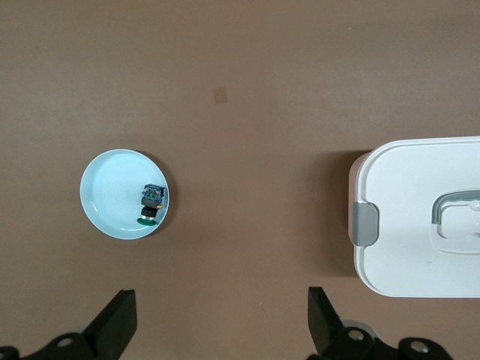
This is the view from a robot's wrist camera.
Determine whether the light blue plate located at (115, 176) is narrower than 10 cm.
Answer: no
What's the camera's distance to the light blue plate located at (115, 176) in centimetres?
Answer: 59 cm
